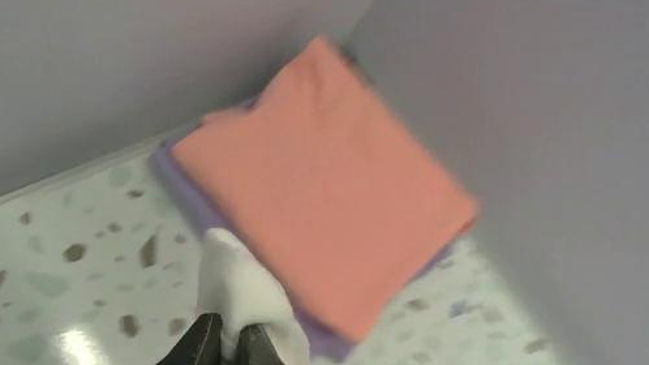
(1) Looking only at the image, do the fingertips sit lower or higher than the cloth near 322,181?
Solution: Lower.
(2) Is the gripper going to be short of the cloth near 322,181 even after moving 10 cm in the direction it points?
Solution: Yep.
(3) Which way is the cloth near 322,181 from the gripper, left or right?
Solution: Right.
